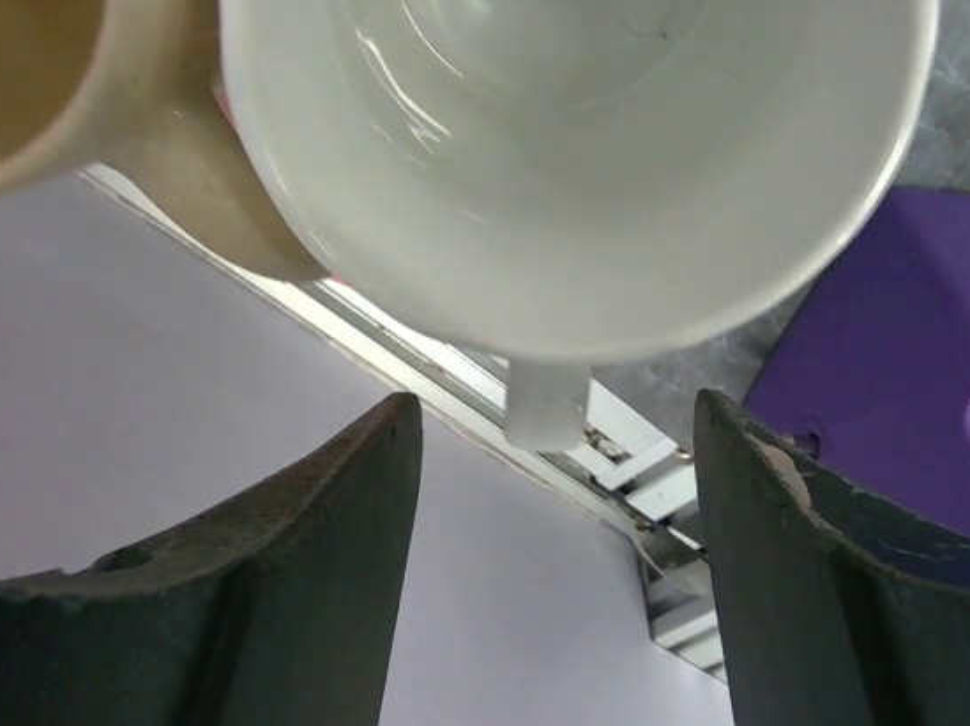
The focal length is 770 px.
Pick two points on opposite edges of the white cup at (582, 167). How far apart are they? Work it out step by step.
Actual size ≈ 8.4 cm
Edge pixels: (257, 167), (894, 167)
Size in the image = 894 - 257 = 637 px
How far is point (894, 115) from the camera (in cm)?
9.9
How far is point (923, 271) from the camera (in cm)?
19.3
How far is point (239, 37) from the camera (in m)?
0.090
